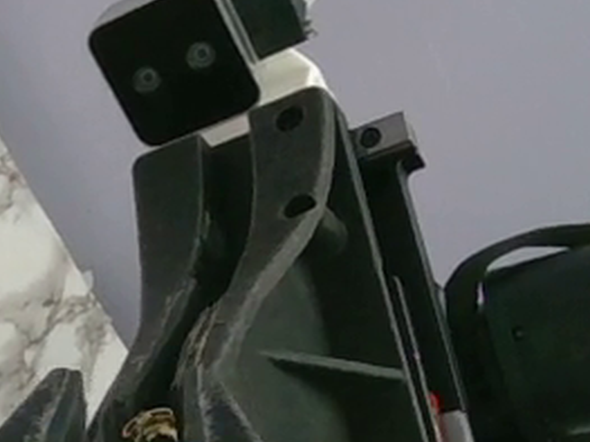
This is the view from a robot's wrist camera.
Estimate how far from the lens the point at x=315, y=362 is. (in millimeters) 199 mm
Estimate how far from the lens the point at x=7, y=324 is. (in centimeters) 60.5 cm
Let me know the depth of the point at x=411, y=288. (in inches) 9.7 in
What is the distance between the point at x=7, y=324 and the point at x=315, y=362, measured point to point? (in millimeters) 449 mm
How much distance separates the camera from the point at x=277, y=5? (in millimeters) 284 mm
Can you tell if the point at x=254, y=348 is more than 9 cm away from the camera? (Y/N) Y
